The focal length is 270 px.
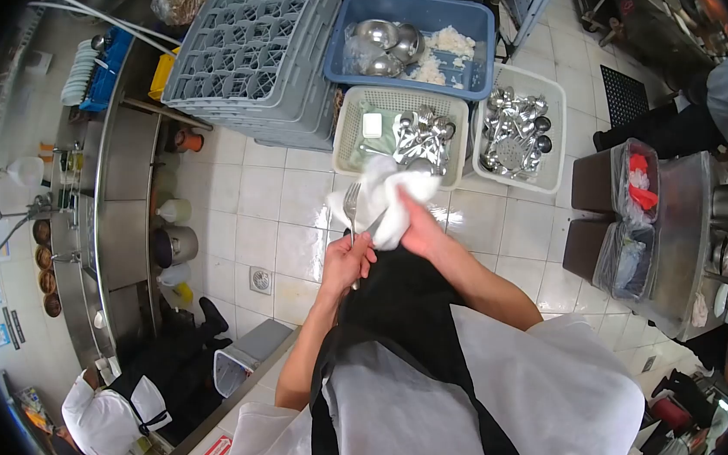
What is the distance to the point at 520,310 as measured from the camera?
14.58 inches

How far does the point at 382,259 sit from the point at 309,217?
86.2cm

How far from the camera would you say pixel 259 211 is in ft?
5.054

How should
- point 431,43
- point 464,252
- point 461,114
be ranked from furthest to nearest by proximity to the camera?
point 431,43
point 461,114
point 464,252

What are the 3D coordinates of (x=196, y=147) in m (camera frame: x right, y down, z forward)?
(-1.194, -0.557, 1.569)

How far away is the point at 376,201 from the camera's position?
51.1 cm

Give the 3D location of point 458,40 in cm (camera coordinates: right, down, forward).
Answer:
(33.0, -66.6, 74.2)

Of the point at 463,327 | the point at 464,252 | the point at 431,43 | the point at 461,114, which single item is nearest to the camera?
the point at 463,327

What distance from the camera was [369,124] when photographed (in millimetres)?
844

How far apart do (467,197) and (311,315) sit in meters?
1.104

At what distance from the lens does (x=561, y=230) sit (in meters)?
1.190

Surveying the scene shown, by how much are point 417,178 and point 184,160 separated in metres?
1.891

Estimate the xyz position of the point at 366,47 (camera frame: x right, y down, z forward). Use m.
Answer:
(0.002, -0.578, 0.720)

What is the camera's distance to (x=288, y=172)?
4.804 ft

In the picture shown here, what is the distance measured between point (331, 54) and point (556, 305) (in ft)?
5.547

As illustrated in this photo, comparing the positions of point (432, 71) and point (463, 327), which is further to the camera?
point (432, 71)

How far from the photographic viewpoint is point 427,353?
24.5cm

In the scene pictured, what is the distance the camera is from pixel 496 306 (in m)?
0.381

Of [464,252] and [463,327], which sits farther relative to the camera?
[464,252]

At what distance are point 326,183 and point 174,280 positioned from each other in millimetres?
1285

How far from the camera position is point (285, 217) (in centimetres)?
149.5

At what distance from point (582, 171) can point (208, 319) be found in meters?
2.595
